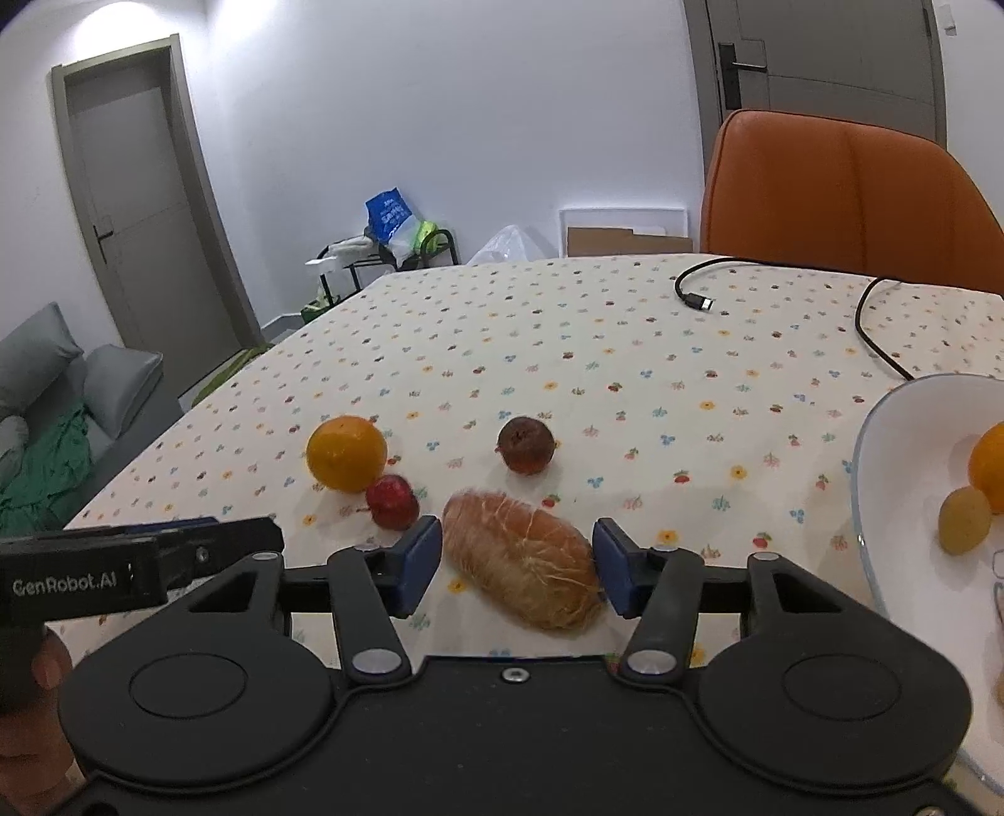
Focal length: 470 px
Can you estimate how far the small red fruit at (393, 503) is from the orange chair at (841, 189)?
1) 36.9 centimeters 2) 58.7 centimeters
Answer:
2)
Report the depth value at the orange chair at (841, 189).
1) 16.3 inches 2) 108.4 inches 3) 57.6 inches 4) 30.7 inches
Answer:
1)
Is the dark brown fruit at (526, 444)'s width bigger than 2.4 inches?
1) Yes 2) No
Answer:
2)
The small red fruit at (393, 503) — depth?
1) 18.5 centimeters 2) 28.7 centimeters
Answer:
1)
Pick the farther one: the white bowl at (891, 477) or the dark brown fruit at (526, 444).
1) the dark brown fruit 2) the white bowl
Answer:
1)
